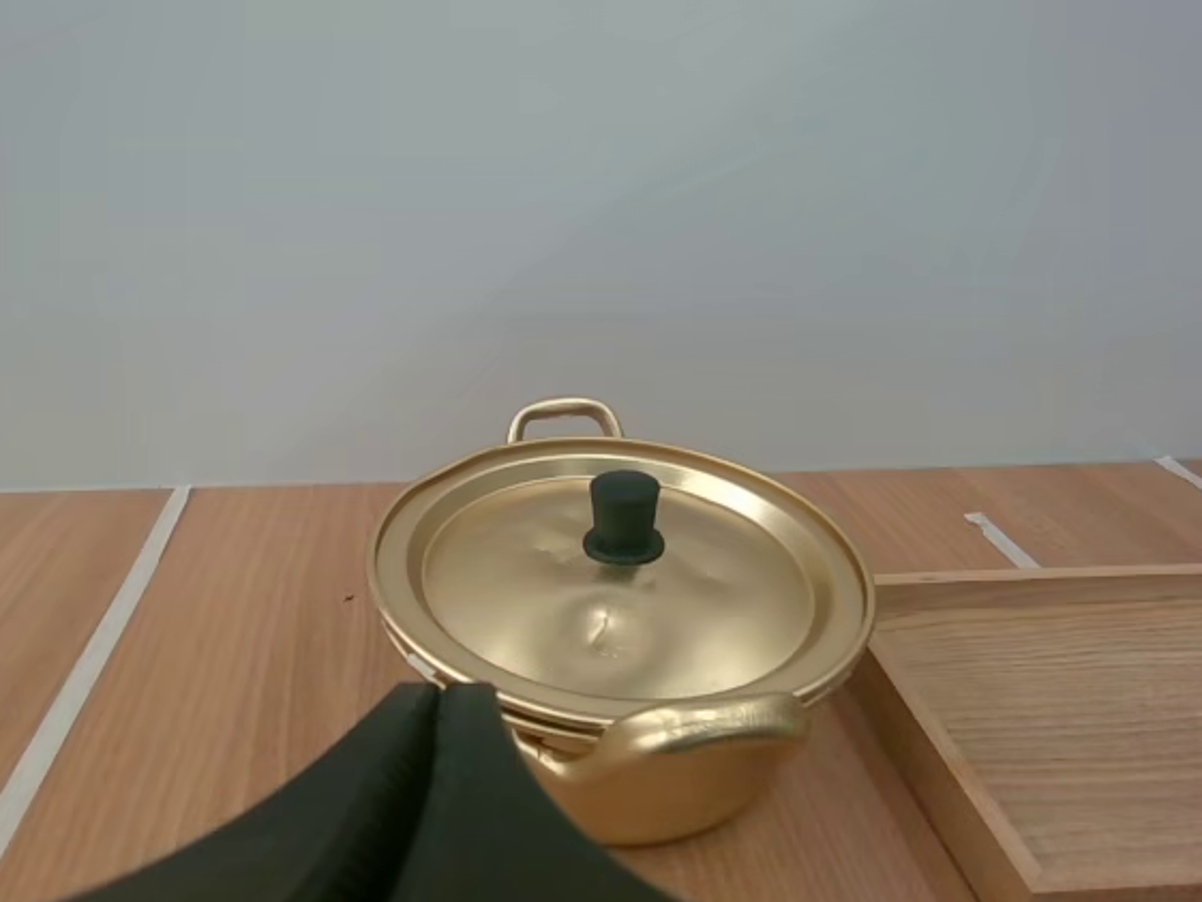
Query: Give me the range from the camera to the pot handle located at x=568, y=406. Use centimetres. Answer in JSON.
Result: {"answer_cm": 37}
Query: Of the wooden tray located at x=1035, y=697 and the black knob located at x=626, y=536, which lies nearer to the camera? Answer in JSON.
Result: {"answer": "black knob"}
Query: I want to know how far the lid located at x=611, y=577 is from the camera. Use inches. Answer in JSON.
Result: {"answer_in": 11}
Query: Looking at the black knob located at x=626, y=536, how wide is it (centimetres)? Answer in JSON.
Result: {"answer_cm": 2}
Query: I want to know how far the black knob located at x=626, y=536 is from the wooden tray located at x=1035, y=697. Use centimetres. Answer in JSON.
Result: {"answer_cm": 19}
